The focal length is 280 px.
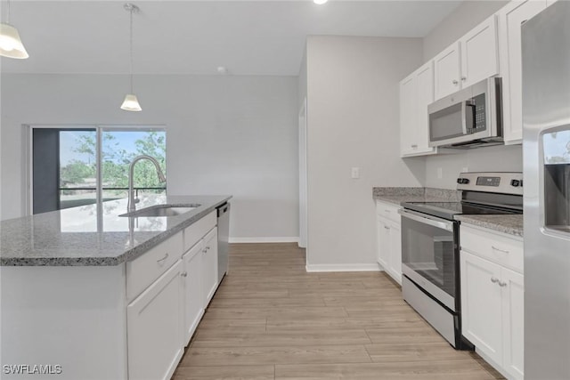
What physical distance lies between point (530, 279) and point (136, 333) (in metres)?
1.55

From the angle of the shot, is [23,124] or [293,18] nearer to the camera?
[293,18]

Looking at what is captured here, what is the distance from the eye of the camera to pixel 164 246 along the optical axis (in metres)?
1.32

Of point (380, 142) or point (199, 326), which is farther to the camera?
point (380, 142)

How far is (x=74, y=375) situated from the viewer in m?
0.94

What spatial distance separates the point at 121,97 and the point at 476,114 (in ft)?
17.1

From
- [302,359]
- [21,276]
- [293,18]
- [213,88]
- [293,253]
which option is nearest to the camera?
[21,276]

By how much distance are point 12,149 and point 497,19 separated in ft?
22.2

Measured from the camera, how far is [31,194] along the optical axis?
4.94 meters

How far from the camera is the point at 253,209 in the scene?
500 cm

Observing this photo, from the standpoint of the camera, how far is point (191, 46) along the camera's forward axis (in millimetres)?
3787

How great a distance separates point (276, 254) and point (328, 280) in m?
1.29

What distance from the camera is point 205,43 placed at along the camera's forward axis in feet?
12.1

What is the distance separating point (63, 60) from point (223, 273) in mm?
4130

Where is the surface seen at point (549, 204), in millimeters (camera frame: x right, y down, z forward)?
(984, 53, 1051)

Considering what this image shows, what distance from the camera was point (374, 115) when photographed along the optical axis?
3.30 meters

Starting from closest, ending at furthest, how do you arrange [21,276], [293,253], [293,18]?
[21,276], [293,18], [293,253]

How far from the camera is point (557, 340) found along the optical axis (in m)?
1.01

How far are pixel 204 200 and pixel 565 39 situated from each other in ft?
8.85

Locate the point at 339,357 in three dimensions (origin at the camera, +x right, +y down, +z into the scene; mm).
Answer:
(335, 1024, 1725)

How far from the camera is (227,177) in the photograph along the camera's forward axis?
4.98m

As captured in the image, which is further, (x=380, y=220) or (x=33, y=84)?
(x=33, y=84)

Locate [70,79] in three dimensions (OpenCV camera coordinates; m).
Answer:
(-3.67, -1.89, 4.83)
